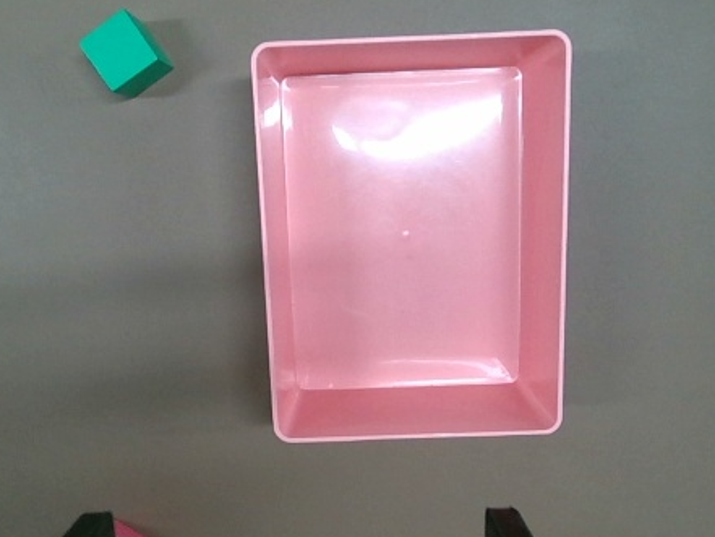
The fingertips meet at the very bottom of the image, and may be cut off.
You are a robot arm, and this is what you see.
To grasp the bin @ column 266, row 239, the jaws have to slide left.
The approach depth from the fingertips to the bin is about 344 mm.
